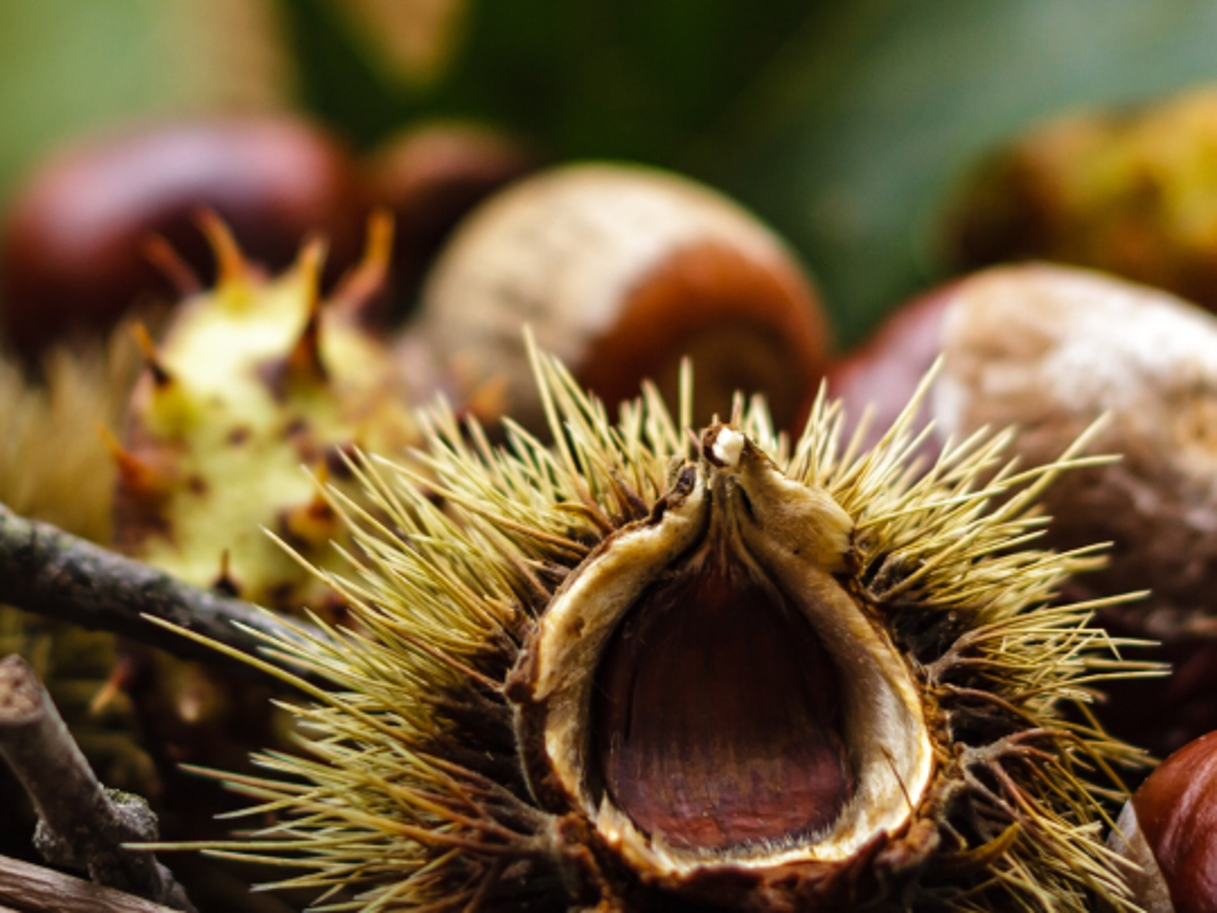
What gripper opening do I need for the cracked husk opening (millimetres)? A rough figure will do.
approximately 26mm
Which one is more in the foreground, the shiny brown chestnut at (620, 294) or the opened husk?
the opened husk
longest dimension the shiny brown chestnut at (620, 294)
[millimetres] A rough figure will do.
approximately 36mm
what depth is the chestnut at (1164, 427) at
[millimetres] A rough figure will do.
approximately 164mm
